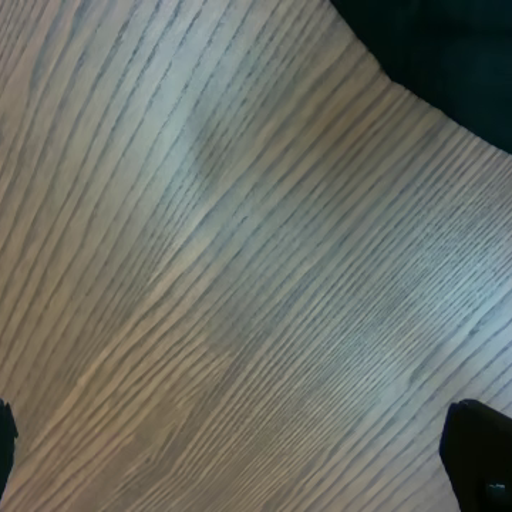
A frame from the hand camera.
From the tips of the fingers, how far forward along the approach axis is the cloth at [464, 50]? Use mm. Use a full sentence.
The cloth at [464, 50] lies ahead of the gripper tips, along the gripper axis, by 168 mm.
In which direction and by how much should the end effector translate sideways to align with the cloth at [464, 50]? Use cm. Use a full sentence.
Centering the tool tip on the cloth at [464, 50] calls for a sideways translation of 11.2 cm to the right.
